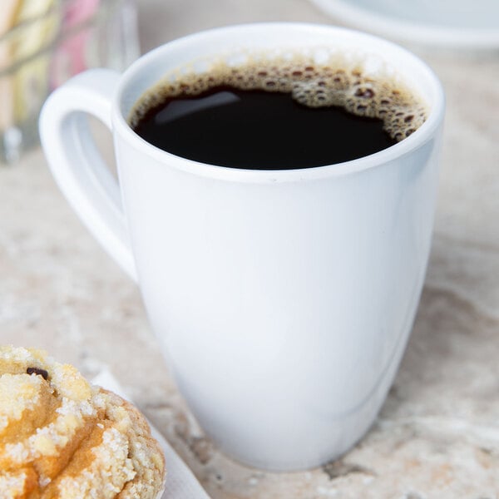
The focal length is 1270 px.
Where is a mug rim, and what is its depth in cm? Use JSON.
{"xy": [279, 174], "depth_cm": 30.4}
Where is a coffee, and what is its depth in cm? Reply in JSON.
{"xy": [277, 113], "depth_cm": 35.5}
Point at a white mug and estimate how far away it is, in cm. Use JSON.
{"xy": [259, 253], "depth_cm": 31.6}
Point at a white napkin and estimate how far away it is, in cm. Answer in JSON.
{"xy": [174, 463], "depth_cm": 34.6}
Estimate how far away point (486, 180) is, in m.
0.483
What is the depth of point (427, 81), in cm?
34.4
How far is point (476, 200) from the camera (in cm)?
47.2
